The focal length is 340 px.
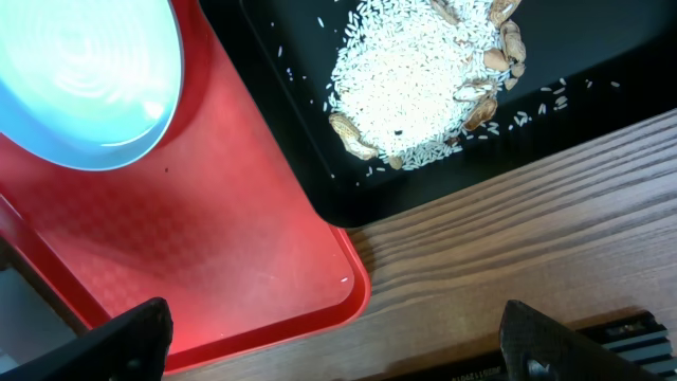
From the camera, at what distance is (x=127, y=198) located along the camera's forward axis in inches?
11.81

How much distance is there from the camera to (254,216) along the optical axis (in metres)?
0.29

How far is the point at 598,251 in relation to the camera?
26.2cm

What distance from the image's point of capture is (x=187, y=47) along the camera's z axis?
0.790ft

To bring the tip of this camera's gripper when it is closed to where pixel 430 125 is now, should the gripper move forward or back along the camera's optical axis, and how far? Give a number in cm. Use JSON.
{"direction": "forward", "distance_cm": 14.4}

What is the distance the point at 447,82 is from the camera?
22.6 cm

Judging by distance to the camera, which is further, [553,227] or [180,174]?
[180,174]

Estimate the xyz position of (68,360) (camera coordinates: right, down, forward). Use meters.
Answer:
(-0.048, 0.030, 0.061)

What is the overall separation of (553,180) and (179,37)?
0.907 ft

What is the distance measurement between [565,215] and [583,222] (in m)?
0.01

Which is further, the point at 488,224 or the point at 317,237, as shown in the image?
the point at 317,237

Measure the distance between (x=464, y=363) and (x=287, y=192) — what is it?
0.23m

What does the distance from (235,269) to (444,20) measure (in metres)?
0.26

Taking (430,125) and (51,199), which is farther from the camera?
(51,199)

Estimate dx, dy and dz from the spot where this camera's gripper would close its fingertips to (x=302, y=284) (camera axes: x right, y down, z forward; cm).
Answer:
(-3.0, 5.1, 21.7)

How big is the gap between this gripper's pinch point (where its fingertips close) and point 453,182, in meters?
0.16

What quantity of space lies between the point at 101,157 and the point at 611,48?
1.212 ft

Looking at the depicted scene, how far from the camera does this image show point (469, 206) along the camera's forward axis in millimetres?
262

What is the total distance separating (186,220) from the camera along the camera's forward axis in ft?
0.99

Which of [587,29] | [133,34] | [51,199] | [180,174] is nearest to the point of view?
[587,29]

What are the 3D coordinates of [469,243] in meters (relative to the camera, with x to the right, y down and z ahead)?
(0.107, 0.043, 0.274)

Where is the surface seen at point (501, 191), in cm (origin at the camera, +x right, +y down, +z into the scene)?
(12.3, 0.1, 25.3)

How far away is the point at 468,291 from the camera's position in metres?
0.29

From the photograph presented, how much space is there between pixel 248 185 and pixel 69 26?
0.17m

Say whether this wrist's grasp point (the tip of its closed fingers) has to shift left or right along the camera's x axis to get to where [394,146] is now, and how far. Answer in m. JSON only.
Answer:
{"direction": "right", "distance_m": 0.042}

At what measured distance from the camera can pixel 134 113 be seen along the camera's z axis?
0.860ft

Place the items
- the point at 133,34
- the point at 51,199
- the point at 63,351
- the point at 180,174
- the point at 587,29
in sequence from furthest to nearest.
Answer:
the point at 51,199 → the point at 180,174 → the point at 133,34 → the point at 587,29 → the point at 63,351
